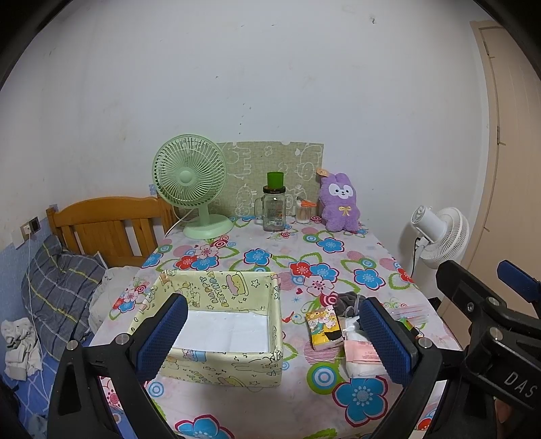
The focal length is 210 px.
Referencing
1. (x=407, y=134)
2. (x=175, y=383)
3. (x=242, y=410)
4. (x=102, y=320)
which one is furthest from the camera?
(x=407, y=134)

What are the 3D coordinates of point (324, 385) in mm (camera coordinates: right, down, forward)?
(74, 214, 237)

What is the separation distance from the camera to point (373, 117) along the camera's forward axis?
2.097 ft

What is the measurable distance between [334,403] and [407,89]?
103.0cm

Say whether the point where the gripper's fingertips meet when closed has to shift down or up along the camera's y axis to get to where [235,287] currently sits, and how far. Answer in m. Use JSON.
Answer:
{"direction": "down", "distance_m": 0.048}

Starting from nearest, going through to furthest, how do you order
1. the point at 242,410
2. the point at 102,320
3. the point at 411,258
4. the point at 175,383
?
the point at 242,410, the point at 175,383, the point at 102,320, the point at 411,258

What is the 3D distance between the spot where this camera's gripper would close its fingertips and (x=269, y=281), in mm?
200

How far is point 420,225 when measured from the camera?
2.253 feet

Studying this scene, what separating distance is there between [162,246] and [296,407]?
575mm

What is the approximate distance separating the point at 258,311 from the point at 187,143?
0.441 meters

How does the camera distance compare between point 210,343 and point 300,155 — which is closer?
point 210,343

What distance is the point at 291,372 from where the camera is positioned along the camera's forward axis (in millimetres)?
260

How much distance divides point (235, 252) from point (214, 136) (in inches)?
16.88

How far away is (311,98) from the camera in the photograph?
61.4cm

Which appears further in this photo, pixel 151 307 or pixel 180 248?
pixel 180 248

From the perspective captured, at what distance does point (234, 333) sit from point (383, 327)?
0.292m

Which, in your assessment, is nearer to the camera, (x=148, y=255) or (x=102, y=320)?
(x=102, y=320)

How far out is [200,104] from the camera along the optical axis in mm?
605

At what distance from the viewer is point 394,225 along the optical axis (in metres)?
0.854

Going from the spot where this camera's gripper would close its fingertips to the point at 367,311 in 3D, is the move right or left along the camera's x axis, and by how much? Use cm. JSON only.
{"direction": "right", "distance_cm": 4.9}

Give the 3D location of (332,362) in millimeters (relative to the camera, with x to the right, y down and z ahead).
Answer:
(93, 196, 272)

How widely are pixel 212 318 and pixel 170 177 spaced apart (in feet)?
1.263

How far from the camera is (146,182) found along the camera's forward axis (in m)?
0.716

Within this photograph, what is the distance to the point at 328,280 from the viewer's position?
455 millimetres

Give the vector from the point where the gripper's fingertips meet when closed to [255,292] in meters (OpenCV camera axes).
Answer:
(-0.029, 0.059, 0.204)

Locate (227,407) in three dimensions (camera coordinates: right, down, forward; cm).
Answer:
(-6.1, 22.9, 20.5)

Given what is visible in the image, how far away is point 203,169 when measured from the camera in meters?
0.506
